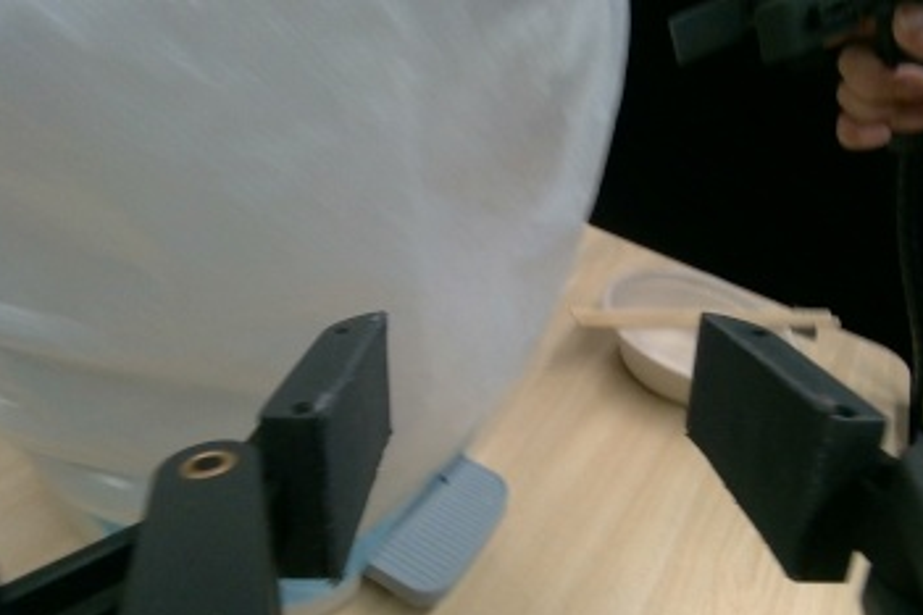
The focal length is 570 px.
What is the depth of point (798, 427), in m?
0.071
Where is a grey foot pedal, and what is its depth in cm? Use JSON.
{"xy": [419, 563], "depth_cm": 22.6}
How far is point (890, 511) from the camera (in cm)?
6.2
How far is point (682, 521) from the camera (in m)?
0.300
